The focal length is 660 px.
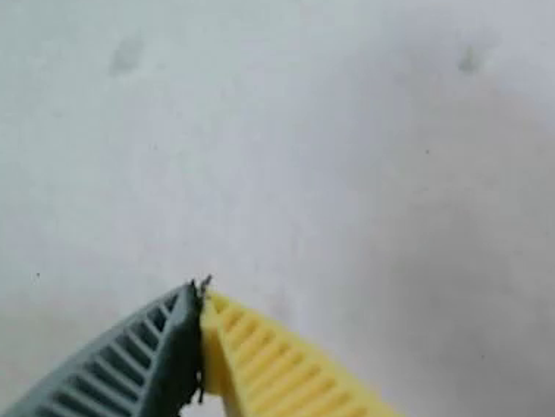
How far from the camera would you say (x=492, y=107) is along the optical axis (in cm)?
25.1

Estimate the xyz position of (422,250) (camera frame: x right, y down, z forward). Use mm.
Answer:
(48, 14, 225)

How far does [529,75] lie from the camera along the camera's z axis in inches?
10.09

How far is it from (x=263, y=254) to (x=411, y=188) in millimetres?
58

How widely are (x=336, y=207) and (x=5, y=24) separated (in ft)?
0.612

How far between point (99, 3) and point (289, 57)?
0.100 m

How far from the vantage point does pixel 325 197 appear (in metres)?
0.239

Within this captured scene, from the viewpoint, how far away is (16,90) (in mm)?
282

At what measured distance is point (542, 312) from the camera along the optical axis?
21.0 centimetres

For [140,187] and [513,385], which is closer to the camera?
[513,385]

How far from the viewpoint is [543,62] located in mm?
259

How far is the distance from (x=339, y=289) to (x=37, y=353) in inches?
4.03

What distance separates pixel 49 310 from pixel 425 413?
0.127 meters

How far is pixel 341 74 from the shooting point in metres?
0.267

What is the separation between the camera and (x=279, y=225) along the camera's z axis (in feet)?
0.771

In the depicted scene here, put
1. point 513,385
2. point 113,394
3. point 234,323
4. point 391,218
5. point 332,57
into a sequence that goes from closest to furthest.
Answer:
point 113,394 → point 234,323 → point 513,385 → point 391,218 → point 332,57

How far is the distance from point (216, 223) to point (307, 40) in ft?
0.307

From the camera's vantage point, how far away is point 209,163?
0.252 meters

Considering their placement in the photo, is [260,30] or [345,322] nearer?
[345,322]

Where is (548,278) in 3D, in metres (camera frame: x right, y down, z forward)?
(0.085, 0.022, 0.215)

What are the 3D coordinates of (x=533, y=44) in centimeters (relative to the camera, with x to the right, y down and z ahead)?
(10.0, -6.4, 26.3)

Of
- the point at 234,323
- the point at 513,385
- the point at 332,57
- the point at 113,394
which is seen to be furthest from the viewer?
the point at 332,57

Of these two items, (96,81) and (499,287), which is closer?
(499,287)
